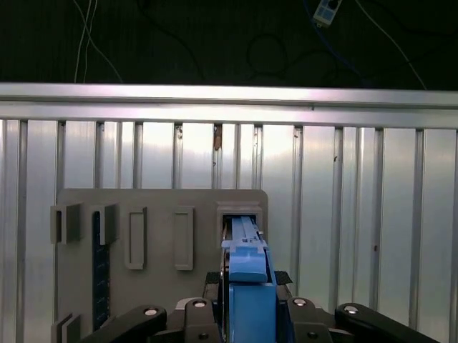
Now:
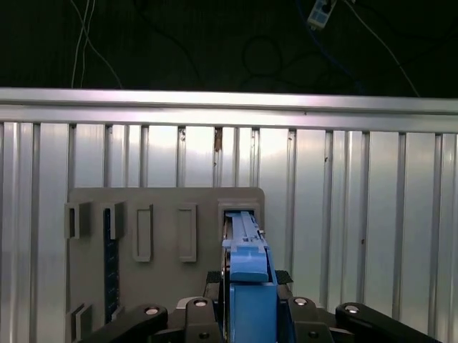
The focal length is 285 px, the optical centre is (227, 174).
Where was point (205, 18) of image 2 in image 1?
[208, 16]
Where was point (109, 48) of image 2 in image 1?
[112, 48]
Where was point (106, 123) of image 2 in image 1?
[97, 120]
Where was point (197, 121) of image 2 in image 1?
[195, 118]
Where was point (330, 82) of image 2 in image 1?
[337, 80]
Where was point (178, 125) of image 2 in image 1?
[174, 122]
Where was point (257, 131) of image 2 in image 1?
[260, 128]
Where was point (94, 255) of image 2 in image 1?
[83, 262]
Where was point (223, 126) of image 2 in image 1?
[223, 123]
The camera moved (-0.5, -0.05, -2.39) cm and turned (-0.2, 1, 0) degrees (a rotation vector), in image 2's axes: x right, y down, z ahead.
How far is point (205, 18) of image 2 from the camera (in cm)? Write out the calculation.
Same point in image 1: (208, 16)
Lens distortion: small
With the camera's turn undone = (208, 16) rotated by (0.2, -1, 0) degrees = (203, 14)
Disparity in y = 14 - 18 = -4 px, too small to triangulate
Estimated depth ≈ 109.8 cm
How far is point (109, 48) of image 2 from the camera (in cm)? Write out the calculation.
Same point in image 1: (112, 48)
Lens distortion: small
With the camera's turn undone = (112, 48) rotated by (0.2, -1, 0) degrees = (106, 46)
Disparity in x = 106 - 109 = -3 px, too small to triangulate
Estimated depth ≈ 111.3 cm
